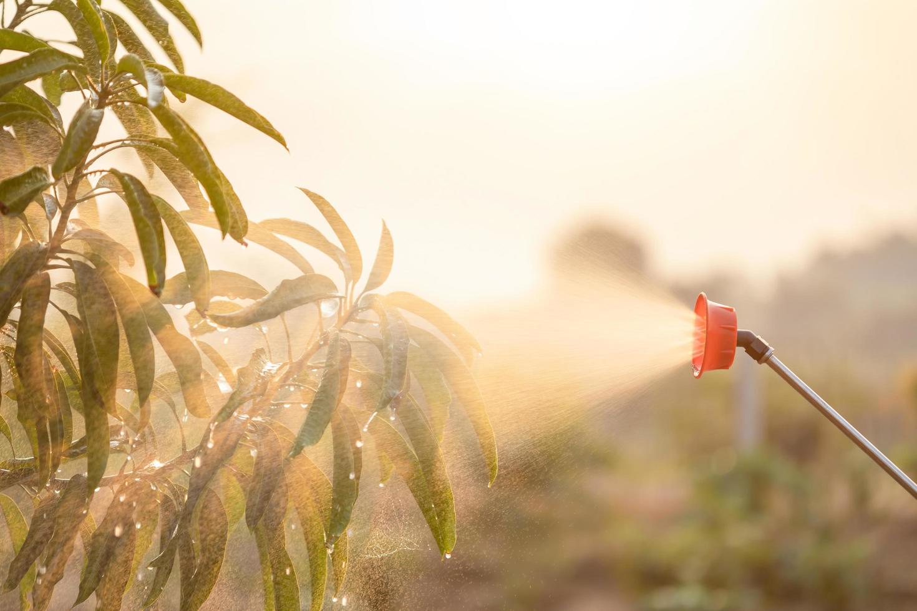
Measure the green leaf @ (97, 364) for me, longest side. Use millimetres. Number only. 151
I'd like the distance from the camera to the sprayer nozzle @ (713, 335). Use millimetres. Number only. 805
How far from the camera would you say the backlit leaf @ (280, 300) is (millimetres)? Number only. 737
